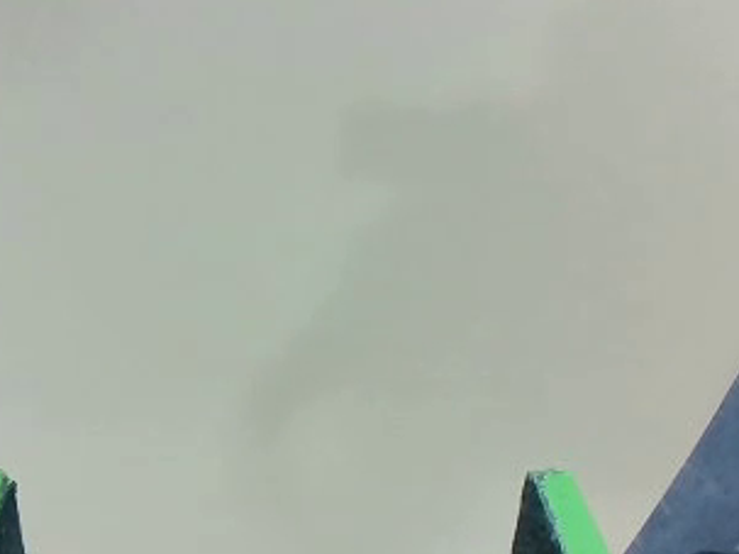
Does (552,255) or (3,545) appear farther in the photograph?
(552,255)

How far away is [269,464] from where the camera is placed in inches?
14.58

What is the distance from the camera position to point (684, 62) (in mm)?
373

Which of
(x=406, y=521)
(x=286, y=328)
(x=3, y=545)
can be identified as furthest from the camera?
(x=406, y=521)

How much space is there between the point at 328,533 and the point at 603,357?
0.146 m

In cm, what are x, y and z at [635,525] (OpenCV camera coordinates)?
(13.1, 12.0, 40.8)

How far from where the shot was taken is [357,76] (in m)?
0.349

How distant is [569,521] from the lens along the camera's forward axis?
11.8cm

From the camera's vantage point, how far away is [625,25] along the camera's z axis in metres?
0.365

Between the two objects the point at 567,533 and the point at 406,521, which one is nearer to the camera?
the point at 567,533

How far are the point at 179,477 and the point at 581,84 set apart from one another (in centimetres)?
24.0

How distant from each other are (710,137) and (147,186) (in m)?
0.249

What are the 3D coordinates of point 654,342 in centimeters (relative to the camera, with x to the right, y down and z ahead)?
(13.2, 3.0, 39.3)

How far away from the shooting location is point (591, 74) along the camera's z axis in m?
0.366

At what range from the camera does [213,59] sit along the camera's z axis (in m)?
0.338

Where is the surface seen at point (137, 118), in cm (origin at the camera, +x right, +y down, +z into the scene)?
(-9.1, -6.3, 33.7)

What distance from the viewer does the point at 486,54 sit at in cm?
35.7

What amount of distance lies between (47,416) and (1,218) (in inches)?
3.36

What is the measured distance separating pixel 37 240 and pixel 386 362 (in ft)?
0.502

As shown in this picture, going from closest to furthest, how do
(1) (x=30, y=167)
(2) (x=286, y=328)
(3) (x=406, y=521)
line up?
(1) (x=30, y=167) → (2) (x=286, y=328) → (3) (x=406, y=521)

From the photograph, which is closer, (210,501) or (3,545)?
(3,545)

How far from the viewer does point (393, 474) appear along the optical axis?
1.252 ft

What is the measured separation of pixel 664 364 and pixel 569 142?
11.4cm
